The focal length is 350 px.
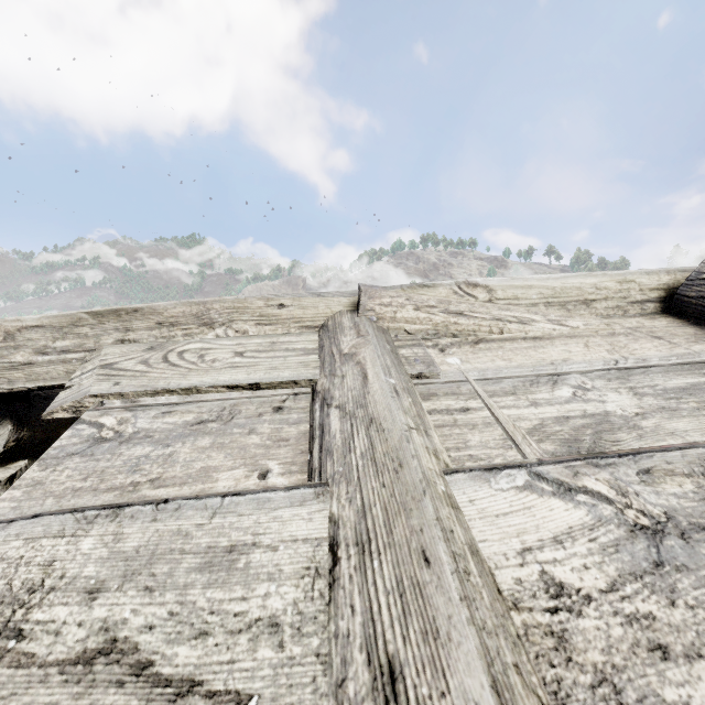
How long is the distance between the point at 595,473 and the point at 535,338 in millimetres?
1040

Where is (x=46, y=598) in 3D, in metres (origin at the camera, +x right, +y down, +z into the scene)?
(-0.66, 0.53, 0.76)

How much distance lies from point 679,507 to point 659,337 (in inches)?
51.3

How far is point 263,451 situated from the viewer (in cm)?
119

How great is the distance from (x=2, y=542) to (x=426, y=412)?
4.14 feet

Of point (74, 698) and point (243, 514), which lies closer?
point (74, 698)

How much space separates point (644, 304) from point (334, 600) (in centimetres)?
235

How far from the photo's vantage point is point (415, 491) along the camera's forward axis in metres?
0.85

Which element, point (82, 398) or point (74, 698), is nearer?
point (74, 698)

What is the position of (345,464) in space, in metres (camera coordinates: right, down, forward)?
(-0.02, 0.31, 0.98)

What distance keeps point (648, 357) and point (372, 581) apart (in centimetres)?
165

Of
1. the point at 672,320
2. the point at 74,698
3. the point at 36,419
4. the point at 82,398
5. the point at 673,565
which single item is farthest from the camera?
the point at 36,419

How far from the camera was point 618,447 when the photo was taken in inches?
43.8

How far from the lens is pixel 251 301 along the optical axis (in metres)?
2.01

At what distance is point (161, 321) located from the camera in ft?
6.57

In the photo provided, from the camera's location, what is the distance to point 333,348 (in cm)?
164

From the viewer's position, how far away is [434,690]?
0.52 m

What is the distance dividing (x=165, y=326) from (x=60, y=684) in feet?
5.42

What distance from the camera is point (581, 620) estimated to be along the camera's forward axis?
2.10 feet

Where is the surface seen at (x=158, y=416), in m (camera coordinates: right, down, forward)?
(-0.77, 0.26, 1.40)

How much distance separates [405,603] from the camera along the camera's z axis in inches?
25.0

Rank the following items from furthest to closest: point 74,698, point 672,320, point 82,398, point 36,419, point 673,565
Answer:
point 36,419 → point 672,320 → point 82,398 → point 673,565 → point 74,698

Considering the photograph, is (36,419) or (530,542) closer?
(530,542)
